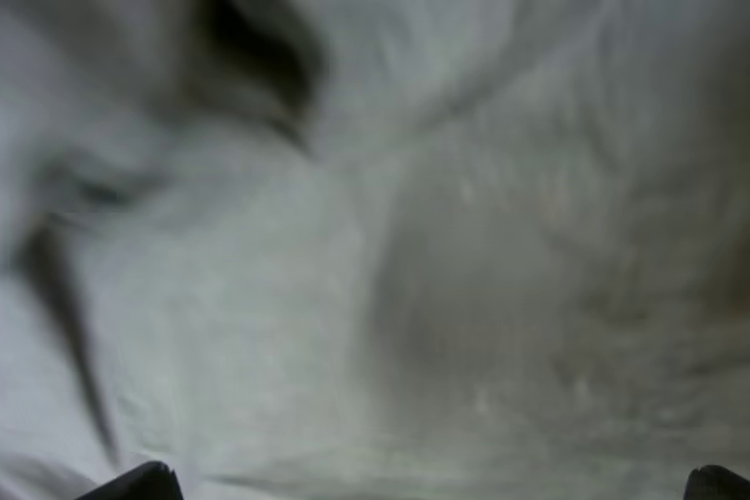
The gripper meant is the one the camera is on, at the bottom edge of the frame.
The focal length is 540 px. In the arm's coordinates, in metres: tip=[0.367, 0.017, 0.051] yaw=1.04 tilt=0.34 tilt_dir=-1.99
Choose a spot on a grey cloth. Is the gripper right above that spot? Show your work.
Grey cloth: at (574, 284)
Going straight down, the gripper lands at: (506, 333)
Error right in the image ≈ 0.015 m
Error up in the image ≈ 0.017 m
Image right, in the arm's axes = (cos(yaw), sin(yaw)) = (cos(1.04), sin(1.04)) = (0.506, 0.862)
Image up, in the arm's axes = (-sin(yaw), cos(yaw)) = (-0.862, 0.506)
Move = error right · image right + error up · image up = 0.015 · (0.506, 0.862) + 0.017 · (-0.862, 0.506) = (-0.007, 0.022) m
New position = tip + move = (0.367, 0.017) + (-0.007, 0.022) = (0.360, 0.039) m
Length of the move = √((-0.007)² + 0.022²) = 0.023 m
Lined up (within 0.02 m)? 0.023 ≥ 0.02, so no
